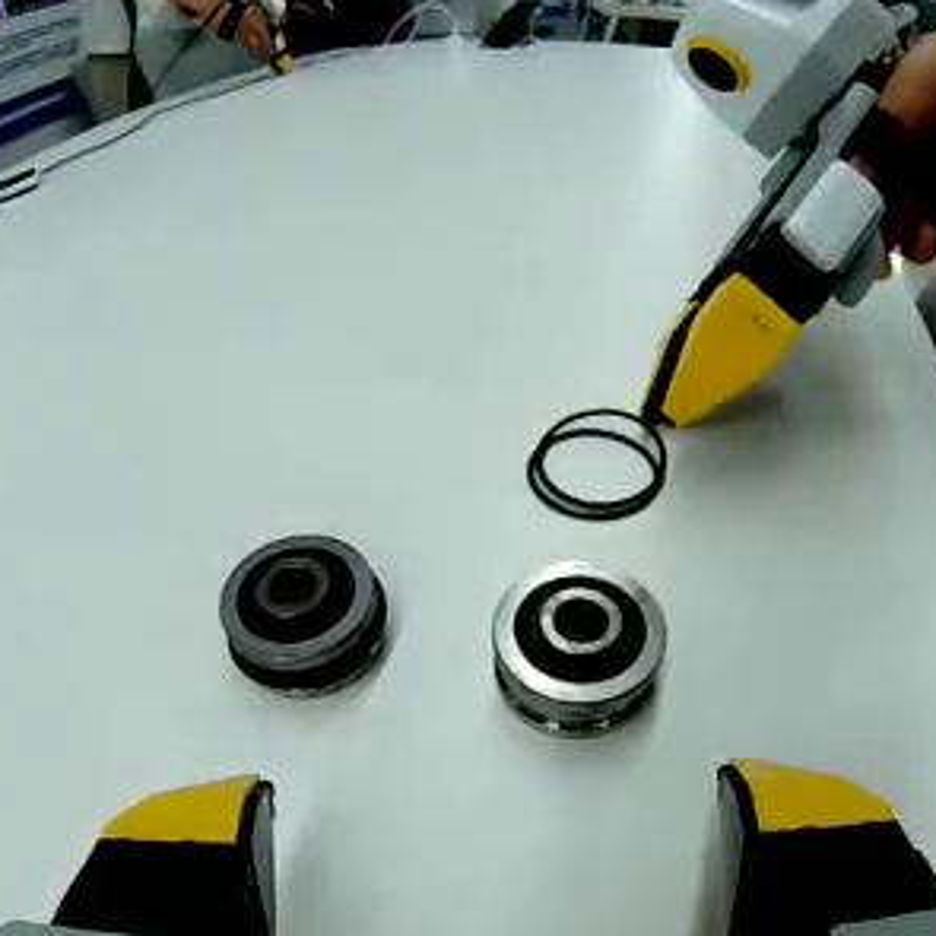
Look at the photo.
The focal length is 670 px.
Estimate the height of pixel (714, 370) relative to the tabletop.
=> 0.037 metres
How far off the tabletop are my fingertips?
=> 0.030 metres
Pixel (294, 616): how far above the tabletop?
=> 0.021 metres
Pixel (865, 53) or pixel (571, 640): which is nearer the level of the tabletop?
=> pixel (571, 640)
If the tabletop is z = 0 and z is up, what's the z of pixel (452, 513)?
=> 0.000 metres
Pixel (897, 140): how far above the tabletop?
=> 0.111 metres
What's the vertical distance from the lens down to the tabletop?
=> 0.151 metres
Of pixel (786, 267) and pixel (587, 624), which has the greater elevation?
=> pixel (786, 267)
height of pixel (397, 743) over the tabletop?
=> 0.000 metres
